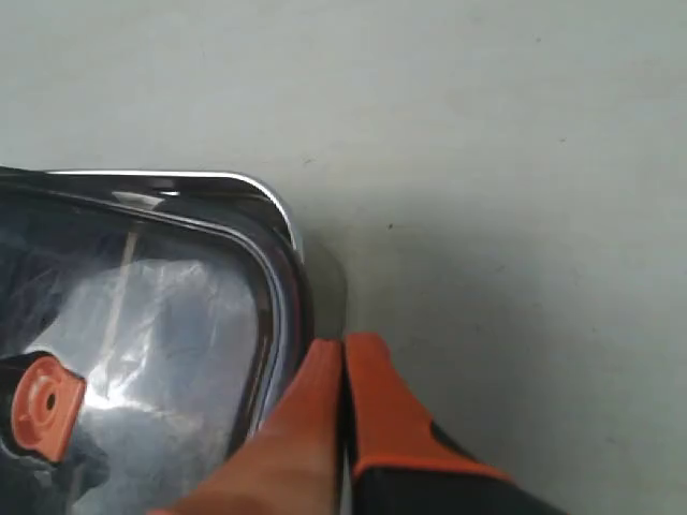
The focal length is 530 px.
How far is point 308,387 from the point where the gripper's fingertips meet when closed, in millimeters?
30

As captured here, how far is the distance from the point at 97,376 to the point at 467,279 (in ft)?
0.446

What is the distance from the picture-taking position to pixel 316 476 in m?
0.067

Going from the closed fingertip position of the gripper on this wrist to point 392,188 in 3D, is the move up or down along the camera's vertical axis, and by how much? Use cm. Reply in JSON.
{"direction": "up", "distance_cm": 5.4}

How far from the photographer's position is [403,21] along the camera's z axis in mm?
252

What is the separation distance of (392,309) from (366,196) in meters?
0.052

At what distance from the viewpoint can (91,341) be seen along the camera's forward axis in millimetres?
180

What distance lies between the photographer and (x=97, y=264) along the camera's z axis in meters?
0.188

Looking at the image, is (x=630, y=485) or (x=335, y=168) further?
(x=335, y=168)

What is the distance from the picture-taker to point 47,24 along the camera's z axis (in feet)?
1.250

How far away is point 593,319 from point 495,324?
33 millimetres

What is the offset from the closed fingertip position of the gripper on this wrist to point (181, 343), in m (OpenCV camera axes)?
(-0.052, 0.001, 0.048)

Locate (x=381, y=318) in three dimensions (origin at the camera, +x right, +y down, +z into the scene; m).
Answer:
(0.016, 0.034, 0.217)

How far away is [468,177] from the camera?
21.7 cm

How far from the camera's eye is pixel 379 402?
87 millimetres

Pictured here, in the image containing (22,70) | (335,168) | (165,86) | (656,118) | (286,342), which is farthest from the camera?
(22,70)

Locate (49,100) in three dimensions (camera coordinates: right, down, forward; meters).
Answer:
(-0.194, -0.090, 0.355)

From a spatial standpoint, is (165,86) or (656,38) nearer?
(656,38)

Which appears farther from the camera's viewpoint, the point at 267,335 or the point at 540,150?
the point at 540,150

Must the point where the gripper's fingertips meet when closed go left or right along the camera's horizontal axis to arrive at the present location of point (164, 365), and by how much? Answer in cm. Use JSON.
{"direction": "left", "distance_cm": 5.8}

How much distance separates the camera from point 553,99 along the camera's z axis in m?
0.211

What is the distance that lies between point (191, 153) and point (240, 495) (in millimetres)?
244

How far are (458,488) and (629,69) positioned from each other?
19.3 cm

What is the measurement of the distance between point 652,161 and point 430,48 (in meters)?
0.105

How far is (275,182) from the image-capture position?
25.8 centimetres

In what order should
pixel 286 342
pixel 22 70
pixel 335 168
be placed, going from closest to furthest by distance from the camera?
pixel 286 342, pixel 335 168, pixel 22 70

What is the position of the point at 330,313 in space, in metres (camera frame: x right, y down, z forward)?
(-0.005, 0.034, 0.227)
